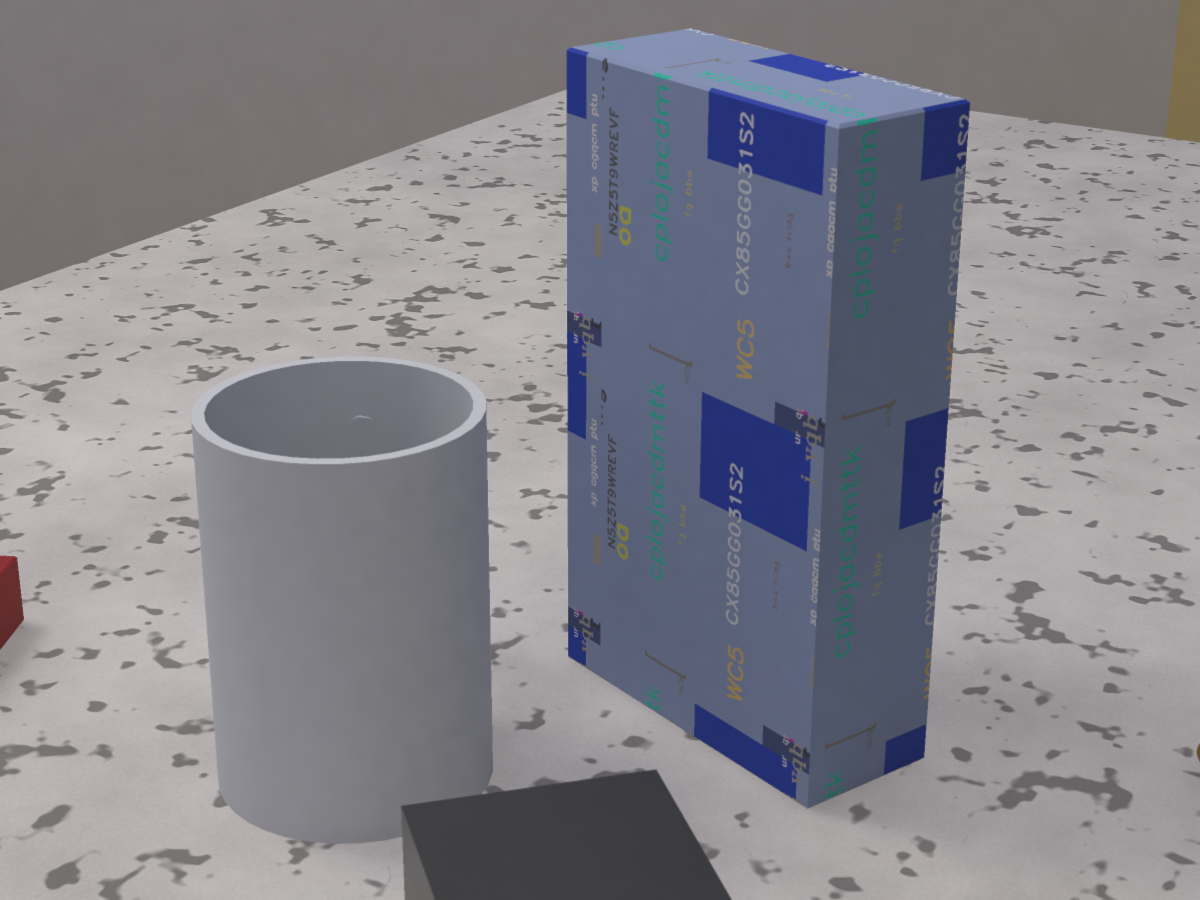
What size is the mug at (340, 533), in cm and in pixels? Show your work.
Actual size ≈ 11.6 cm
Opposite edges: (337, 357), (346, 843)
Size in pixels = √((346 − 337)² + (843 − 357)²) = 486 px
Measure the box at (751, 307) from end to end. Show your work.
Actual size ≈ 17.2 cm
Opposite edges: (720, 752), (770, 49)
Size in pixels = √((770 − 720)² + (752 − 49)²) = 705 px
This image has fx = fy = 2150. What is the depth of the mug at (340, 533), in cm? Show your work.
Distance = focal length × actual size ÷ size in pixels = 2150 × 11.6 ÷ 486 = 51.3 cm
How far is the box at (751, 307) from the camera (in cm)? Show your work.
Distance = focal length × actual size ÷ size in pixels = 2150 × 17.2 ÷ 705 = 52.5 cm
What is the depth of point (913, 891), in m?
0.48
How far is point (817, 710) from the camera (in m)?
0.50
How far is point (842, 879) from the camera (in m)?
0.49
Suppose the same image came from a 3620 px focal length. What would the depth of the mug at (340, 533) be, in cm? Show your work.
Distance = focal length × actual size ÷ size in pixels = 3620 × 11.6 ÷ 486 = 86.4 cm
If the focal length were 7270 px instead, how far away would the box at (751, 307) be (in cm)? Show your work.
Distance = focal length × actual size ÷ size in pixels = 7270 × 17.2 ÷ 705 = 177.4 cm
